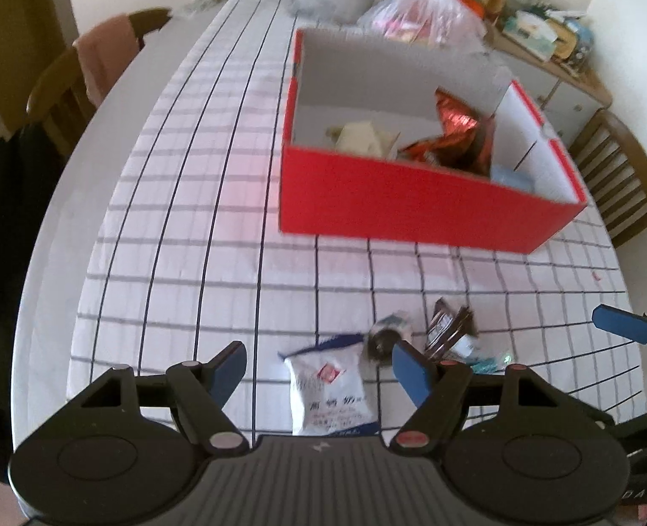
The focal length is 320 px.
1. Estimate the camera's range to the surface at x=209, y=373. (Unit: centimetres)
The surface at x=209, y=373 sits about 9.7 cm away.
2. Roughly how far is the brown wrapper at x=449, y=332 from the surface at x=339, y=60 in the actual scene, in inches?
Looks like 11.9 in.
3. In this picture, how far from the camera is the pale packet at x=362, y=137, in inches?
9.5 in, roughly.
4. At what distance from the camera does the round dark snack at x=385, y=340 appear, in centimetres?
The depth is 23.3 cm.
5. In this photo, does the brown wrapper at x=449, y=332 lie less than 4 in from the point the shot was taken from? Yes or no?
no
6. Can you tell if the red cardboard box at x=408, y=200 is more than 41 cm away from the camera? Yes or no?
no
